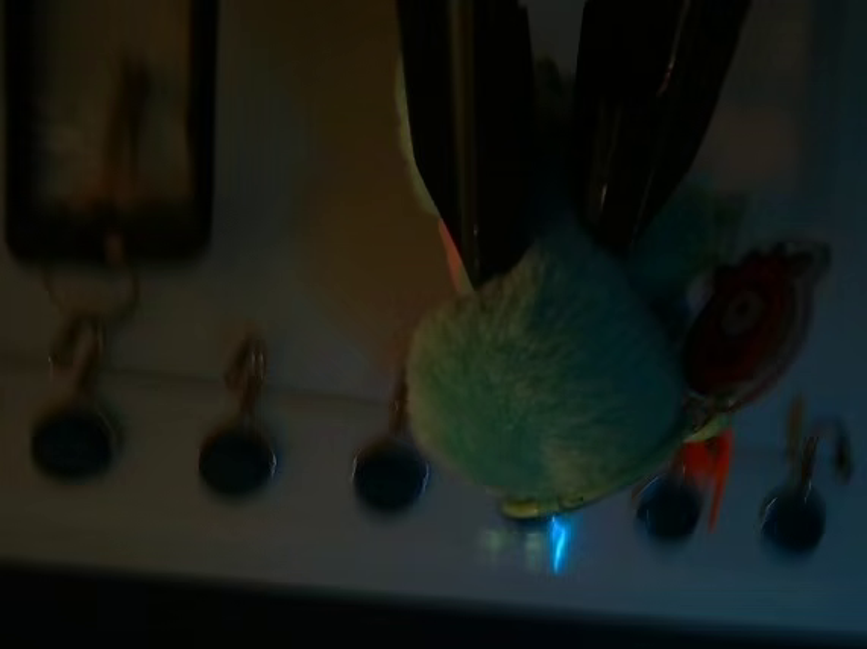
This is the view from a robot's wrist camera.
How broad is the teal fluffy ball?
=> 4.0 cm
